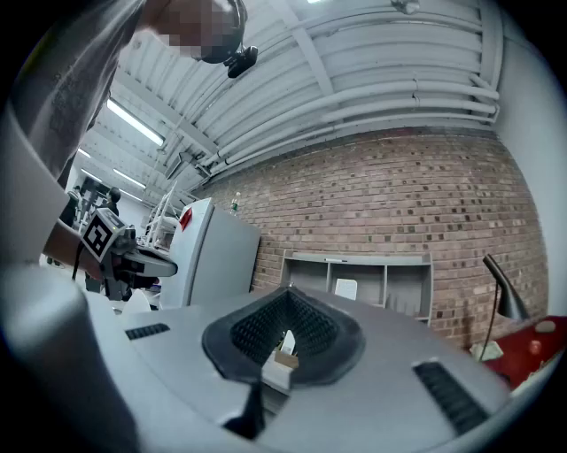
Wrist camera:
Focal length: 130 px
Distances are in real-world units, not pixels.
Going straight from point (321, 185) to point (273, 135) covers 83 cm.
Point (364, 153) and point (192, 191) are 375 cm apart.
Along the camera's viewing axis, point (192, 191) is 300 cm out.
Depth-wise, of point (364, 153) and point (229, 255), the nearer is point (229, 255).
